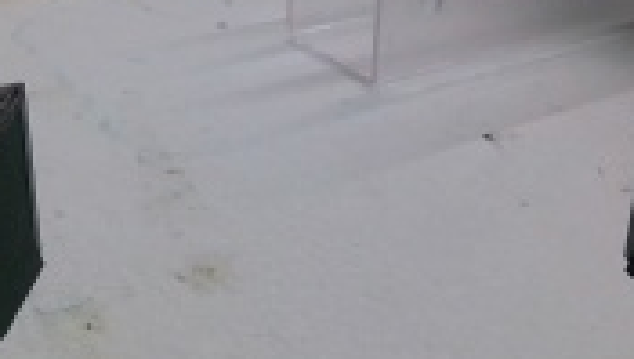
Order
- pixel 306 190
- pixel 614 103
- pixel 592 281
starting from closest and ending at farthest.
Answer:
pixel 592 281 < pixel 306 190 < pixel 614 103

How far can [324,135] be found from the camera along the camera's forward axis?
0.291 m

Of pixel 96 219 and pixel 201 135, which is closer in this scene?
pixel 96 219

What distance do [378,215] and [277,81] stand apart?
0.104 meters

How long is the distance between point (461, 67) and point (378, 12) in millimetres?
56

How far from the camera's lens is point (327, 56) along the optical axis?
1.154ft

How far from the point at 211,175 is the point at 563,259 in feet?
0.368

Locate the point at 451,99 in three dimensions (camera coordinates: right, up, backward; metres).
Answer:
(0.054, 0.033, -0.324)

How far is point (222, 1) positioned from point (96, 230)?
216mm

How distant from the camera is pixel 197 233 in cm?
23.6

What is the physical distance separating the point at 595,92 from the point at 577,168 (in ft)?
0.223

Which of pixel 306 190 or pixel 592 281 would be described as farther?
pixel 306 190

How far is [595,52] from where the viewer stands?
37.4cm

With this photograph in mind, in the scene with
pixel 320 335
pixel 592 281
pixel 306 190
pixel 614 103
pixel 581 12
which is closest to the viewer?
pixel 320 335

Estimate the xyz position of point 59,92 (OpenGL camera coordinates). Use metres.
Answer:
(-0.106, 0.036, -0.314)

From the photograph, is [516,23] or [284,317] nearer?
[284,317]

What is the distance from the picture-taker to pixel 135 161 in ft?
0.884

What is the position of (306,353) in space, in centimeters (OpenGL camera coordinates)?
(-0.3, -4.1, -19.6)

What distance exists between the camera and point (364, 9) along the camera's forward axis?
384 mm

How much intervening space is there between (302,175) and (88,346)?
0.098 meters

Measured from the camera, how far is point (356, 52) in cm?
35.3

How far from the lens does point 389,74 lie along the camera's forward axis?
0.331m

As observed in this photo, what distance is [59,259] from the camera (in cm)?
22.2
